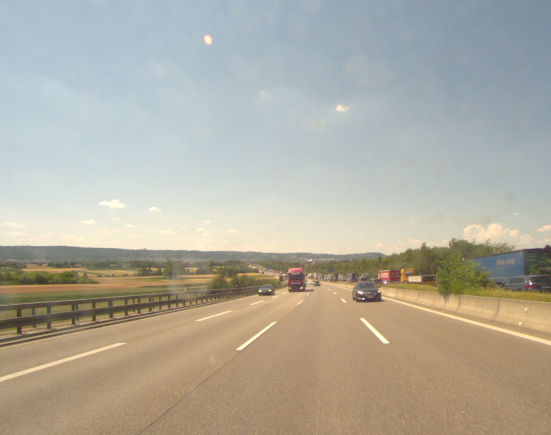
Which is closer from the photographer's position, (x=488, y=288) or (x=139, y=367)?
(x=139, y=367)

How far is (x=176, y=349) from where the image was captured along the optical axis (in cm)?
965

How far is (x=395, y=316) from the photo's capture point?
15111 mm

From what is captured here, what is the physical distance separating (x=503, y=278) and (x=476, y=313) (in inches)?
986

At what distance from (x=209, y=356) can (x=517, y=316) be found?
348 inches

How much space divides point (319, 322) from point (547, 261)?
26.1 metres

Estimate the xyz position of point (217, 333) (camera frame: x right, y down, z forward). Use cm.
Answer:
(-203, 408, 1249)

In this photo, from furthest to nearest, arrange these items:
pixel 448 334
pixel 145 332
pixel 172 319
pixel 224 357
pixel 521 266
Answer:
1. pixel 521 266
2. pixel 172 319
3. pixel 145 332
4. pixel 448 334
5. pixel 224 357

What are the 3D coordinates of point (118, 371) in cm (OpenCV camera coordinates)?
(-322, 319, 747)

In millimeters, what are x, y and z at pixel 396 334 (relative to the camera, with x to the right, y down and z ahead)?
(3659, 3484, 9953)

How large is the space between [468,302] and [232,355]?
10.0m

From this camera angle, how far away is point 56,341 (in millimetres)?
12890

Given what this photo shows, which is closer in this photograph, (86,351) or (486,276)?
(86,351)

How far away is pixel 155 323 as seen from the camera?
17.1 m

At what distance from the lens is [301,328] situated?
41.2 ft

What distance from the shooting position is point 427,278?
65.2 m

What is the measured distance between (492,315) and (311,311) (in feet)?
34.3

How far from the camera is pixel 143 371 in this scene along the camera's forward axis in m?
7.31

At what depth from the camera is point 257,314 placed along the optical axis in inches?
755

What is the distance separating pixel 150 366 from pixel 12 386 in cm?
230

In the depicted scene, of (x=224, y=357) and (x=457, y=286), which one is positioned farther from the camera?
(x=457, y=286)

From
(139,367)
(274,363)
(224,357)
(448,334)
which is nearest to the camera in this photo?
(274,363)

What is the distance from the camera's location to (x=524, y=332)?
8.78 m
